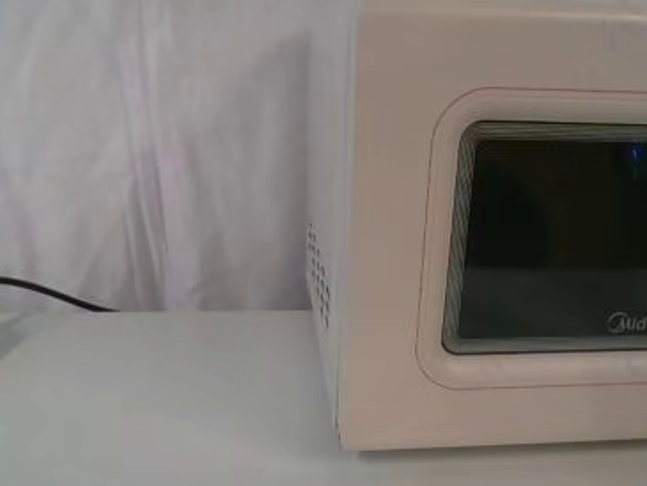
[request] In this picture, how far from the camera is the surface at (x=470, y=424) (centimetres)? Digits only.
[reply] 38.8
[request] Along the viewing direction, how far away is the surface at (x=224, y=456) (centimetres)? Digits only.
[reply] 41.1
[request] Depth of the surface at (x=631, y=270) from the viewer (centimetres)? Digits only.
[reply] 37.5
[request] How long would a straight line from the surface at (x=559, y=373) to the surface at (x=470, y=424) be (centimetres)? Digits only.
[reply] 5.7
[request] Can you measure the surface at (x=304, y=25) to the surface at (x=140, y=298) (centimetres)? Digits only.
[reply] 29.7
[request] What depth does the camera see the surface at (x=637, y=410) at (centimetres)? Digits only.
[reply] 39.6
